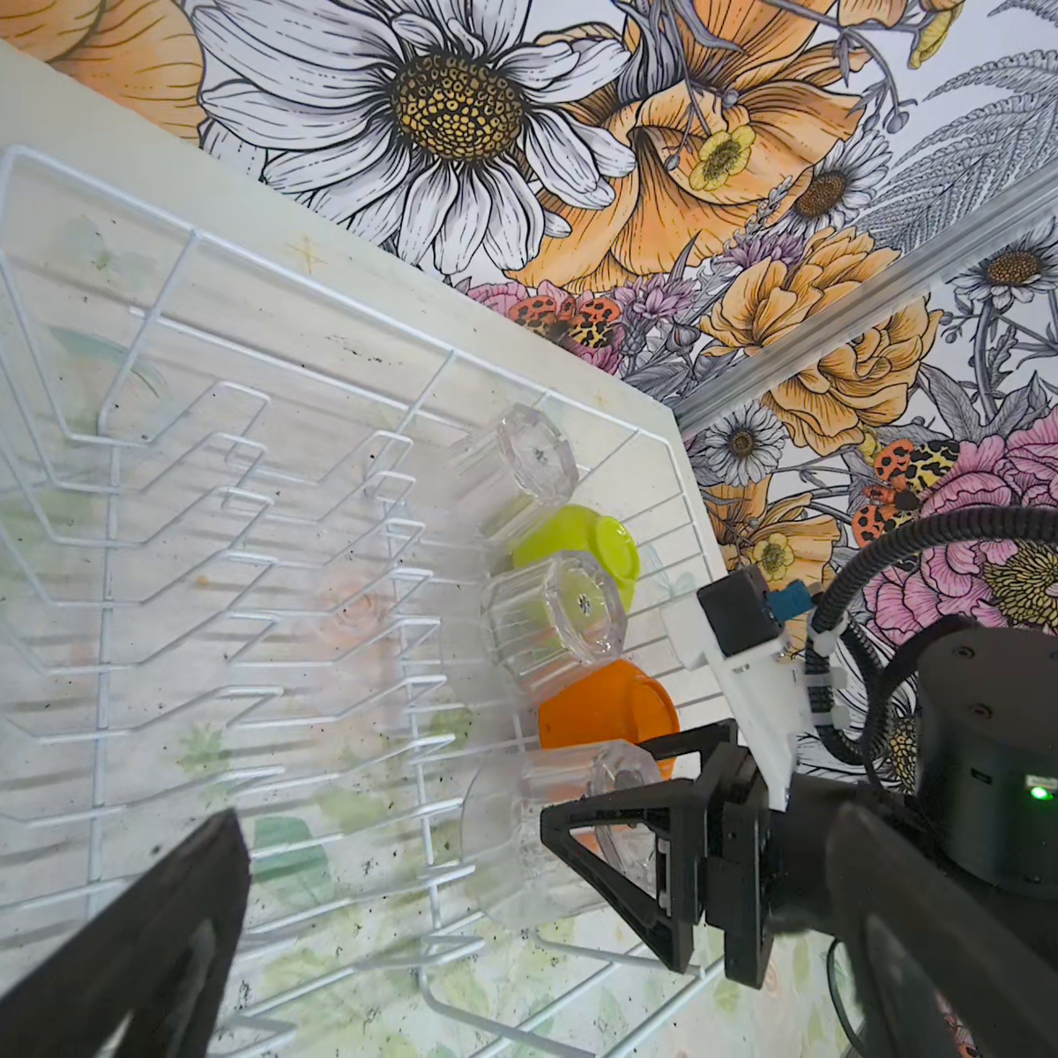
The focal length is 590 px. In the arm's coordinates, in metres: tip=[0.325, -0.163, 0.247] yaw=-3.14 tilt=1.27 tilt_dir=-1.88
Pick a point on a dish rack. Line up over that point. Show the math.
Dish rack: pixel (196, 637)
Spot straight below the gripper: (100, 953)
Offset right in the picture ≈ -0.008 m, after correcting for the viewing angle (in raw pixels, the point is right of the landing spot)
Offset up in the picture ≈ 0.120 m
Picture right, in the arm's axes = (cos(yaw), sin(yaw)) = (cos(-3.14), sin(-3.14)) = (-1.000, -0.002)
Picture up, in the arm's axes = (-sin(yaw), cos(yaw)) = (0.002, -1.000)
Move = offset right × picture right + offset up × picture up = -0.008 × (-1.000, -0.002) + 0.120 × (0.002, -1.000) = (0.008, -0.120) m
New position = tip + move = (0.325, -0.163) + (0.008, -0.120) = (0.333, -0.283) m
Distance to move = √(0.008² + (-0.120)²) = 0.120 m
Lined up before the move (within 0.02 m)? 0.120 ≥ 0.02, so no
